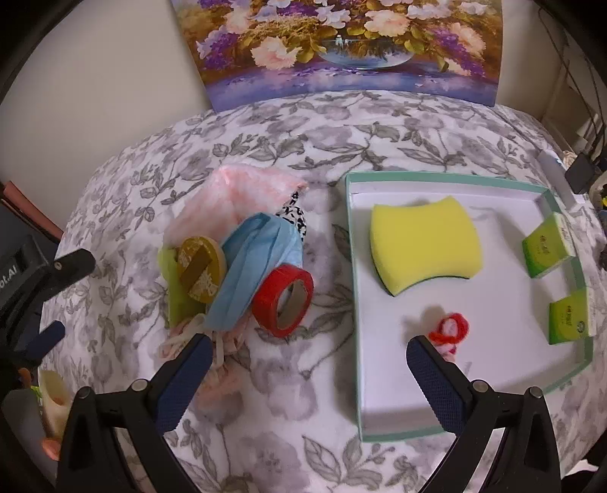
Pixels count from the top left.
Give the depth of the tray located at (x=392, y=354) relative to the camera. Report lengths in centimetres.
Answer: 17.1
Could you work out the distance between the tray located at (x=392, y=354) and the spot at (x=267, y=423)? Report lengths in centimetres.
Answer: 12.1
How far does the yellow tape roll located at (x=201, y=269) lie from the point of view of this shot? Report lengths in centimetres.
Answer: 14.9
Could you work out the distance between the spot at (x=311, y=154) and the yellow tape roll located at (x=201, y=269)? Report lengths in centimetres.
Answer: 20.3
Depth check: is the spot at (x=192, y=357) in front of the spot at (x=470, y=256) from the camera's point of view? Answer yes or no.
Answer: Yes.
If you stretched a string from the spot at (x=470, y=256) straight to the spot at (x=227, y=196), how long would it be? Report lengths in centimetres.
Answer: 21.3
